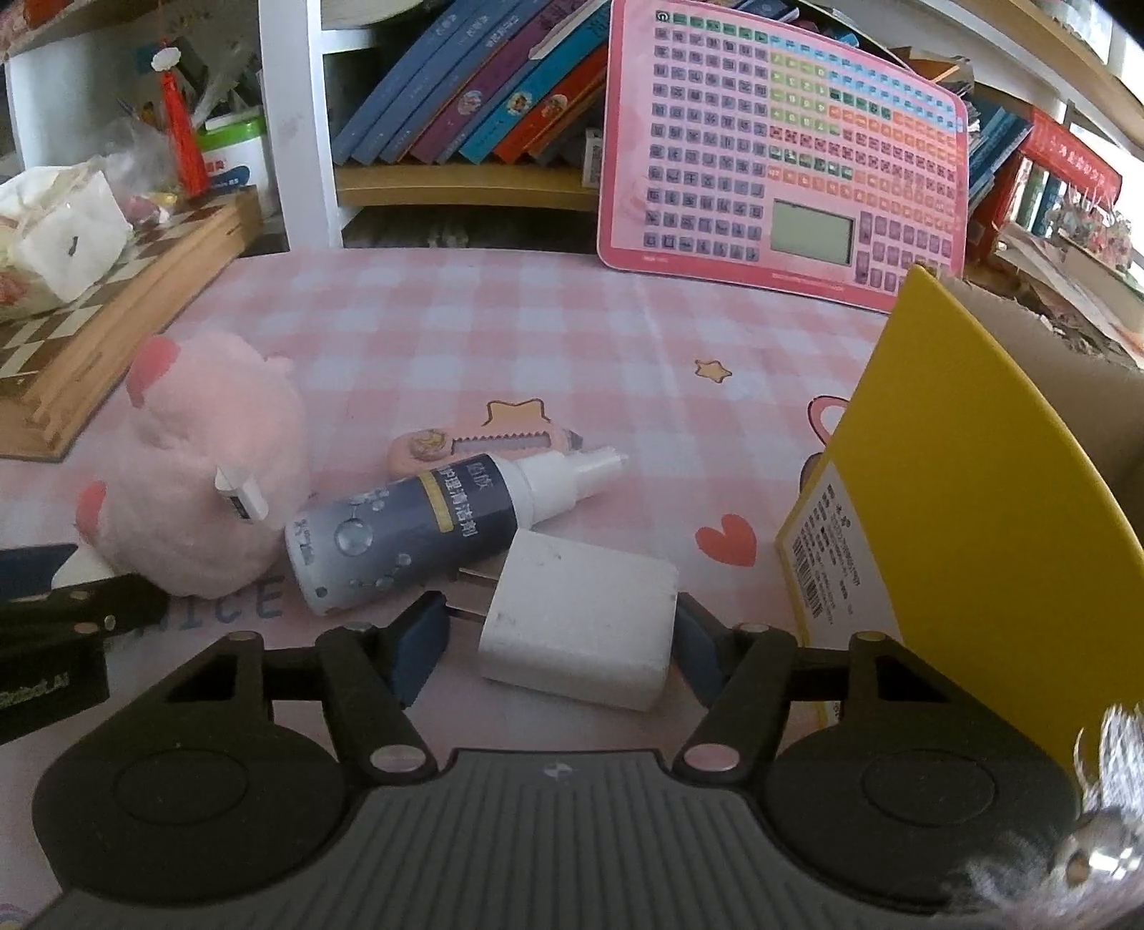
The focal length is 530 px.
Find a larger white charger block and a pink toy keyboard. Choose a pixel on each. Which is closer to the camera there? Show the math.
Larger white charger block: pixel (581, 621), depth ~ 13.5 cm
Pink toy keyboard: pixel (768, 153), depth ~ 30.2 cm
Compare the depths: 13.5 < 30.2
Closer: larger white charger block
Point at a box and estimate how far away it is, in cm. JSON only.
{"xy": [967, 511], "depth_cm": 9.2}
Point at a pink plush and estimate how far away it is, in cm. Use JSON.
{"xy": [212, 405], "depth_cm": 12.1}
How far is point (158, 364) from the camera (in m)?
0.112
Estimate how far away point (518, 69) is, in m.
0.327
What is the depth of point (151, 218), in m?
0.285
